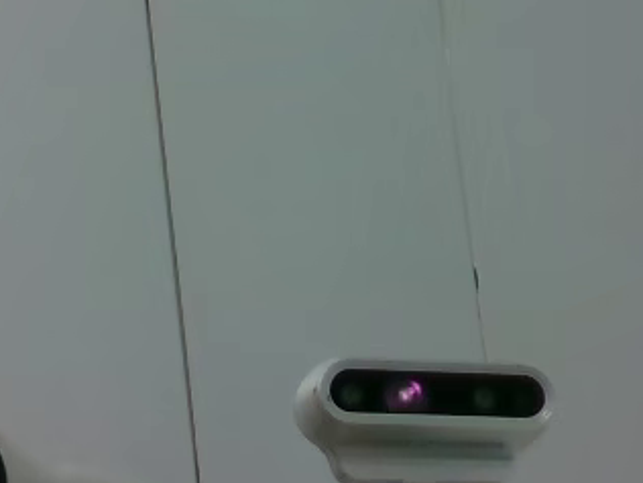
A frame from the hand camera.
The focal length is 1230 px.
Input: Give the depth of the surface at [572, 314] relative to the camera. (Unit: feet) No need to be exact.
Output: around 5 feet
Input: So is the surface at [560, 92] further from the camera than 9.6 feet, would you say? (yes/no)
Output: no
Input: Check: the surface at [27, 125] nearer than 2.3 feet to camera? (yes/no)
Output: no
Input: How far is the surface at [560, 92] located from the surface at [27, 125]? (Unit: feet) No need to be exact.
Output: around 2 feet
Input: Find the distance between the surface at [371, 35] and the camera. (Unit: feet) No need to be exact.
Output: around 5 feet
